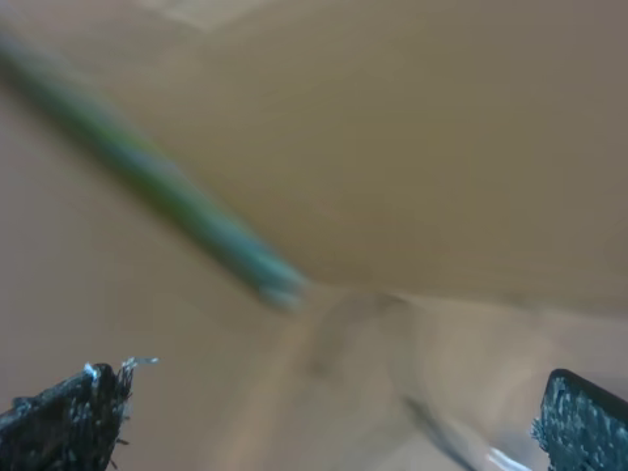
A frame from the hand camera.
The camera depth at the spot at pixel (322, 352) is 63.2 centimeters.
The spot at pixel (616, 119) is at a depth of 24.9 centimeters.
Measured in 3D, the distance from the spot at pixel (8, 50) to the spot at pixel (322, 352) is 51.9 centimeters.
Between the spot at pixel (259, 59) and the spot at pixel (558, 383), the one closer to the camera is the spot at pixel (558, 383).
